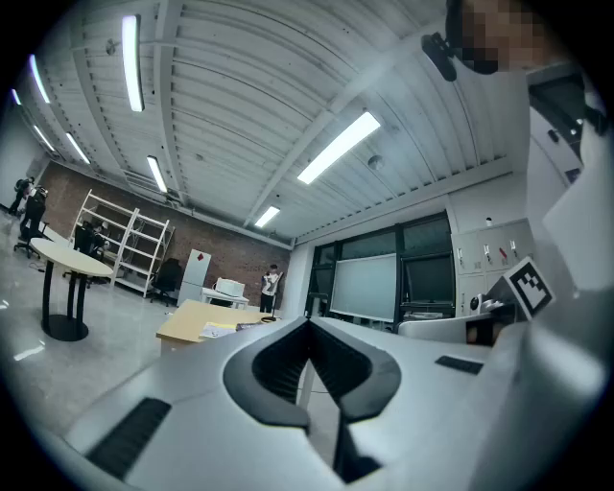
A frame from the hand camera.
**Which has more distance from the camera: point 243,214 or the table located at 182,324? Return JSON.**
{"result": "point 243,214"}

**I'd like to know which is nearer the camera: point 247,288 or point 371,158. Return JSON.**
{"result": "point 371,158"}

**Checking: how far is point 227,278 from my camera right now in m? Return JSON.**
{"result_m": 4.02}

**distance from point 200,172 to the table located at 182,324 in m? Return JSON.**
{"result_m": 3.01}

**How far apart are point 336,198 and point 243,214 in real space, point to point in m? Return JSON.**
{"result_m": 2.73}

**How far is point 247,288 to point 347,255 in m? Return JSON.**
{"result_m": 3.16}

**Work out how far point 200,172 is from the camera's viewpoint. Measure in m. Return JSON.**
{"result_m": 2.39}

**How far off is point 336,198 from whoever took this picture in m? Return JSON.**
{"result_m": 2.68}

